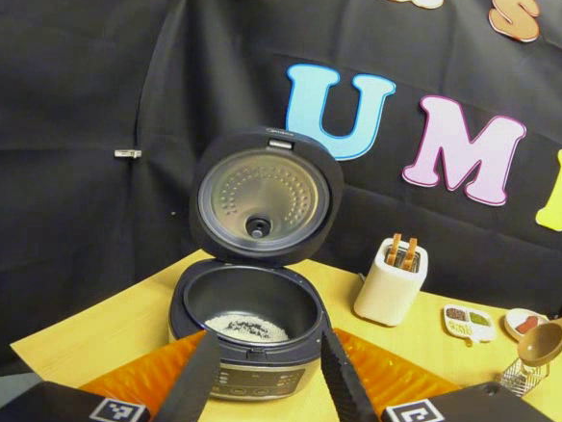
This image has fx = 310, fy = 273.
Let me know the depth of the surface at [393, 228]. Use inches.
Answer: approximately 36.2 inches
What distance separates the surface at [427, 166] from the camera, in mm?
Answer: approximately 841 millimetres
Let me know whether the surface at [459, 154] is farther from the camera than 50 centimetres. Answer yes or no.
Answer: yes
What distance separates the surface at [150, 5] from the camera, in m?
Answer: approximately 0.782 metres
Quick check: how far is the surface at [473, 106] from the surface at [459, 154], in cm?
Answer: approximately 17.7 centimetres
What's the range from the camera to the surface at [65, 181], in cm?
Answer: approximately 75.6 centimetres
